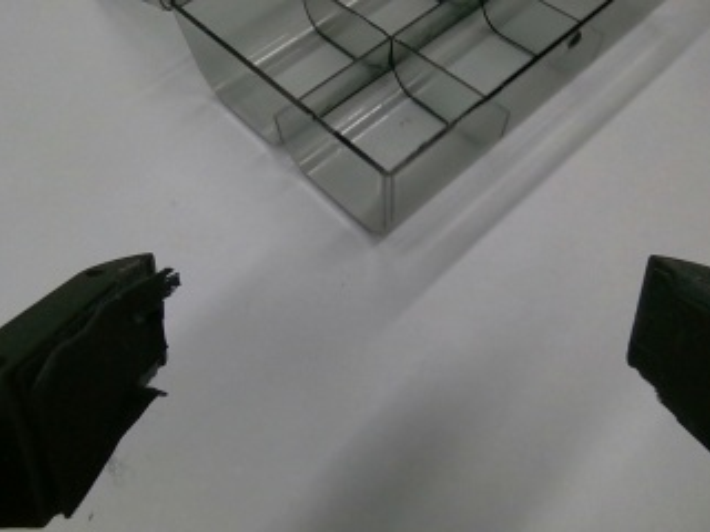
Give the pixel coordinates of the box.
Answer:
[380,167]

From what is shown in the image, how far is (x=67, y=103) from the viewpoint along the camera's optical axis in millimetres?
228

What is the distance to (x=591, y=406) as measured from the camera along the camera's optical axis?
0.497ft

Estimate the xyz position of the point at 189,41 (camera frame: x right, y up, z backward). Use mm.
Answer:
(-69, 94, -201)

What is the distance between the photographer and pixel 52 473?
0.063 meters

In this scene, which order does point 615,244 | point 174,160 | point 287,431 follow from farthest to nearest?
point 174,160 → point 615,244 → point 287,431

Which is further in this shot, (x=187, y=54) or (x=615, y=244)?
(x=187, y=54)

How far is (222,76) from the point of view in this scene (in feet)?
0.650

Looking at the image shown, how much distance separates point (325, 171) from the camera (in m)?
0.198

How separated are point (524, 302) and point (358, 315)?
59mm

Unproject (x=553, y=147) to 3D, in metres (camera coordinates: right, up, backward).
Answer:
(0.082, 0.049, -0.198)

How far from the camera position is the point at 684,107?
0.204 m

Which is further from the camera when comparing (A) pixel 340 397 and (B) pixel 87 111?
(B) pixel 87 111

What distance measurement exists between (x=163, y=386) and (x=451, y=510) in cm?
10.1

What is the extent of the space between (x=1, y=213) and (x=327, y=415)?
0.529ft

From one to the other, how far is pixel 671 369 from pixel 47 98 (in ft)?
0.882

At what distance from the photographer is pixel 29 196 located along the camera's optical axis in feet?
0.670

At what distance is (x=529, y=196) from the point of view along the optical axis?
188 millimetres
